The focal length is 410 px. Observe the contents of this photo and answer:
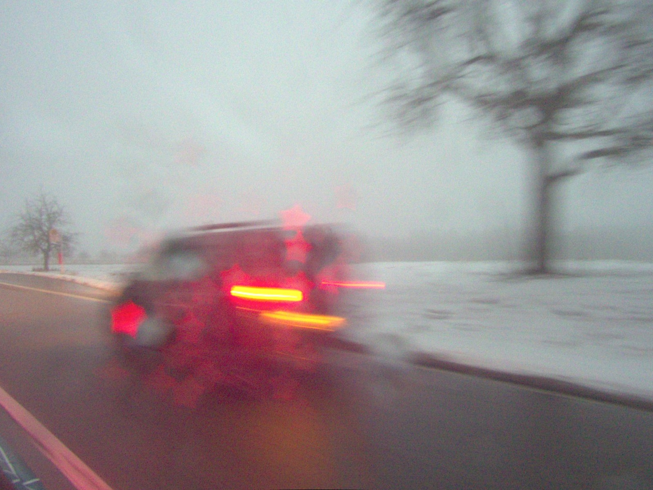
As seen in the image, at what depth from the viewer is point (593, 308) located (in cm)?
726

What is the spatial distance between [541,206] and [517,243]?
0.99 m

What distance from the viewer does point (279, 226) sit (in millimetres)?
4134

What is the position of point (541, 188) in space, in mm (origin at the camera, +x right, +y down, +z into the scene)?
(4834, -1243, 9204)

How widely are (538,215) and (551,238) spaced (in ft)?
1.91

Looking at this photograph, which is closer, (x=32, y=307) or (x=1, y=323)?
(x=1, y=323)

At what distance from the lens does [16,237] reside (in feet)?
124

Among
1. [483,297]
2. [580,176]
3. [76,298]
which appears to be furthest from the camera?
[76,298]

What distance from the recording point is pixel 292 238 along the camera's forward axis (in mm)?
3814

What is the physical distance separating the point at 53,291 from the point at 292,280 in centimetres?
1808

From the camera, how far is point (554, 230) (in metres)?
8.94

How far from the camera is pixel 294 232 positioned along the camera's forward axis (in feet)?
12.7

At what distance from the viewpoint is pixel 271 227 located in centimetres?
409

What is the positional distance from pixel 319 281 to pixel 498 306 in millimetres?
5919

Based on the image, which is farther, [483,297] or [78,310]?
[78,310]

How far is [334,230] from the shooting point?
3703 millimetres

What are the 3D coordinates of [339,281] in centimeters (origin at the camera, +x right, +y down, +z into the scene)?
(11, 31, 357)

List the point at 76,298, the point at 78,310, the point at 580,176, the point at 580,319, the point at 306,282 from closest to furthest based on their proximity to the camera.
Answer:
the point at 306,282, the point at 580,319, the point at 580,176, the point at 78,310, the point at 76,298

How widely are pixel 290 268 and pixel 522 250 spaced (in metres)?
7.33

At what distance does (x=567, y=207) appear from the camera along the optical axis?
9071mm

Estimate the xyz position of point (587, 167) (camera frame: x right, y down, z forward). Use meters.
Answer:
(5.77, -1.66, 9.08)

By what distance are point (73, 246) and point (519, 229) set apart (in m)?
44.0

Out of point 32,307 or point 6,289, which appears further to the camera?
point 6,289
